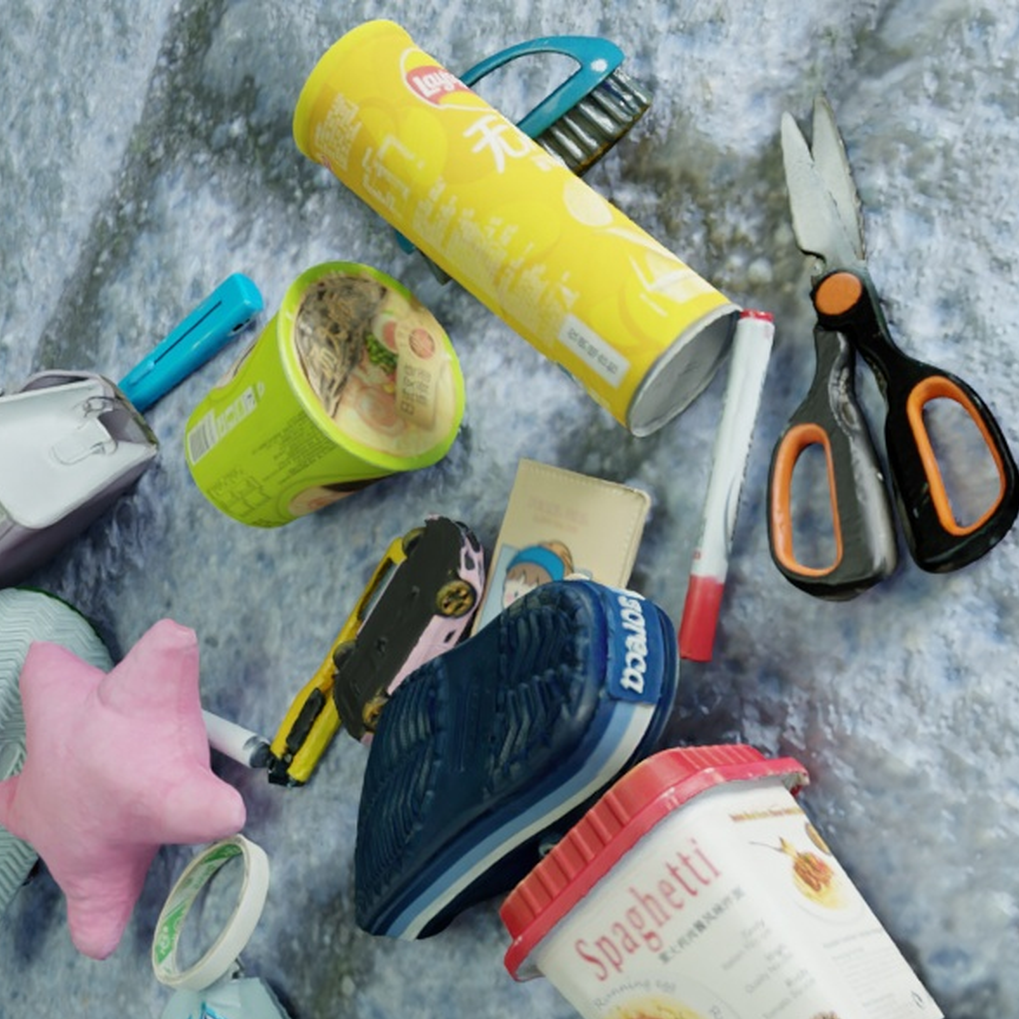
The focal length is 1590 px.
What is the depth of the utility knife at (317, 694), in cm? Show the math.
Edge pixels: (418, 528), (277, 784)
True size across the view: about 15.1 cm
Size in pixels = sqrt((418 - 277)^2 + (784 - 528)^2) = 292 px
Depth = focal length * true size / size in pixels = 1590 * 15.1 / 292 = 82.2 cm
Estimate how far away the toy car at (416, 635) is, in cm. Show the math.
Edge pixels: (474, 532), (343, 728)
True size across the view: about 11.4 cm
Size in pixels = sqrt((474 - 343)^2 + (728 - 532)^2) = 236 px
Depth = focal length * true size / size in pixels = 1590 * 11.4 / 236 = 76.8 cm
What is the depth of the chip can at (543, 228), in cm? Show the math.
Edge pixels: (317, 62), (707, 386)
True size across the view: about 22.2 cm
Size in pixels = sqrt((707 - 317)^2 + (386 - 62)^2) = 507 px
Depth = focal length * true size / size in pixels = 1590 * 22.2 / 507 = 69.6 cm
